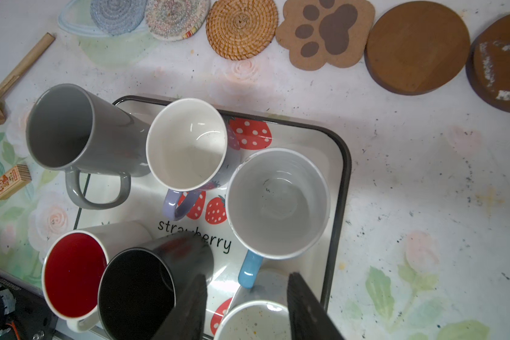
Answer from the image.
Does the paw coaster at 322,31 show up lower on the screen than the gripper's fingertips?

No.

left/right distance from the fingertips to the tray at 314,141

That's 8.8 centimeters right.

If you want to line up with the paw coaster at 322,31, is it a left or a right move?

Hmm, right.

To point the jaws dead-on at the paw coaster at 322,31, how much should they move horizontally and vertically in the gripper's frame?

It's 10.6 centimeters right and 11.6 centimeters up in the gripper's frame.

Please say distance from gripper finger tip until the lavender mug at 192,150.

Around 21.5 centimeters, I'd say.

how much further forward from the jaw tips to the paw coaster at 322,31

Close to 25.9 centimeters.

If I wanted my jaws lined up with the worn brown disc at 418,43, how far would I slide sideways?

21.0 centimeters right or so.

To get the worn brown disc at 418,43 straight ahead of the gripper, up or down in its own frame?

It's up.

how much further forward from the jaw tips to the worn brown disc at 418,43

The worn brown disc at 418,43: 22.0 centimeters.

